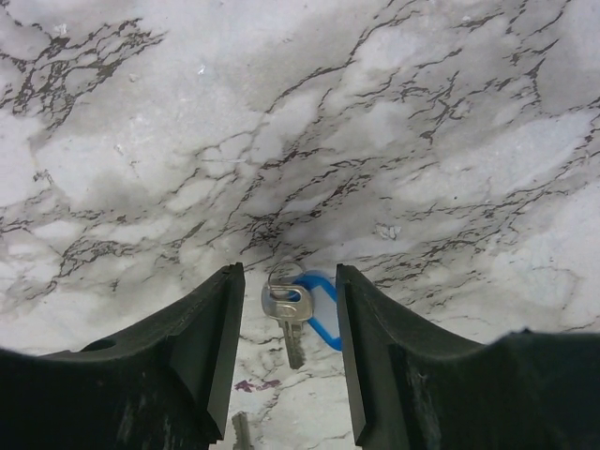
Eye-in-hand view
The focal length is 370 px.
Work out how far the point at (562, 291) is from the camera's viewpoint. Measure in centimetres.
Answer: The depth is 16.6 centimetres.
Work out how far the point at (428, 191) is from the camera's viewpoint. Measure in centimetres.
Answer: The depth is 15.1 centimetres.
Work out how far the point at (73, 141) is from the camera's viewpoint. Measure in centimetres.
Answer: The depth is 15.0 centimetres.
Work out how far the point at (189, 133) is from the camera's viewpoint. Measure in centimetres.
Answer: The depth is 14.7 centimetres.
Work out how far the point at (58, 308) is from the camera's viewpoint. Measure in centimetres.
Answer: The depth is 18.4 centimetres.
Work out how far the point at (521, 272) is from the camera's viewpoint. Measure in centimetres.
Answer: The depth is 16.4 centimetres.
